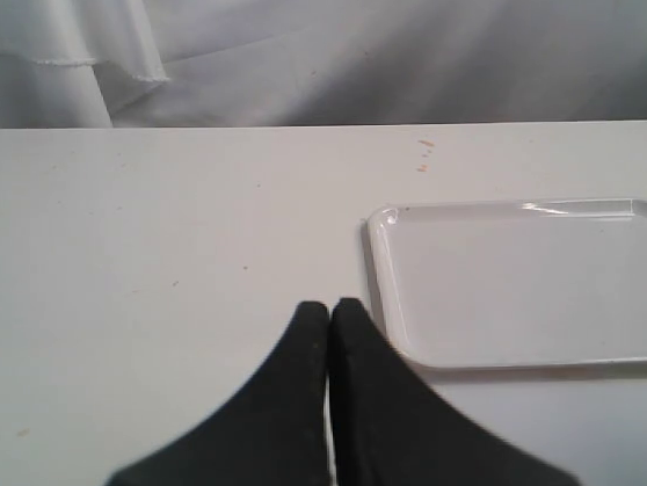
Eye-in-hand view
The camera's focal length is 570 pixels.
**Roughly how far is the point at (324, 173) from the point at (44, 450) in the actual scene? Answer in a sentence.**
In the real scene, the point at (324, 173) and the point at (44, 450) are separated by 0.361 m, point to point.

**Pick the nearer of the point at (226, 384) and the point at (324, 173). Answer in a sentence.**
Measured from the camera, the closer of the point at (226, 384) and the point at (324, 173) is the point at (226, 384).

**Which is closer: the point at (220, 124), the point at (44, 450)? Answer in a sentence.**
In the depth comparison of the point at (220, 124) and the point at (44, 450), the closer one is the point at (44, 450).

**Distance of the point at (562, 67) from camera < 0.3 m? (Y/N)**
N

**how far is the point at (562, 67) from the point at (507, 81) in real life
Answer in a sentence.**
Going straight from the point at (507, 81) to the point at (562, 67) covers 0.077 m.

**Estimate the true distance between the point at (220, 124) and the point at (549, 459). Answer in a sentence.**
The estimated distance from the point at (549, 459) to the point at (220, 124) is 0.672 m.

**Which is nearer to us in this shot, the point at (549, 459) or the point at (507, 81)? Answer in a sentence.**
Between the point at (549, 459) and the point at (507, 81), the one closer to the camera is the point at (549, 459).

